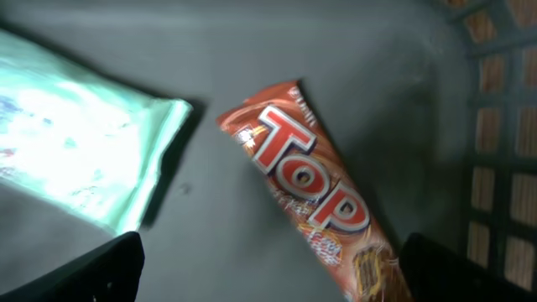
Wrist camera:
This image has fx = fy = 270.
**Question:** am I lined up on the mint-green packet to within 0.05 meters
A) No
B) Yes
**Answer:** A)

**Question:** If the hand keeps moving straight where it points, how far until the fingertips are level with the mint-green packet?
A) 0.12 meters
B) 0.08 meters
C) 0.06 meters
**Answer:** C)

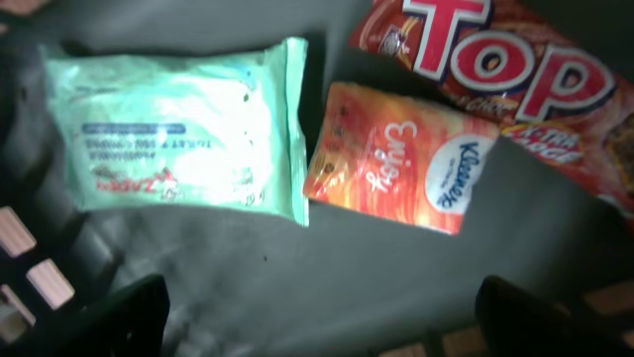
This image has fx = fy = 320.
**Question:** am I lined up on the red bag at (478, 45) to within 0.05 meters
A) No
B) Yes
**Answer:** A)

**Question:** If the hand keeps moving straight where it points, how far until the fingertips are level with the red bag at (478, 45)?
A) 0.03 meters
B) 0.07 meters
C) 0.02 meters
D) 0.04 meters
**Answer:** B)

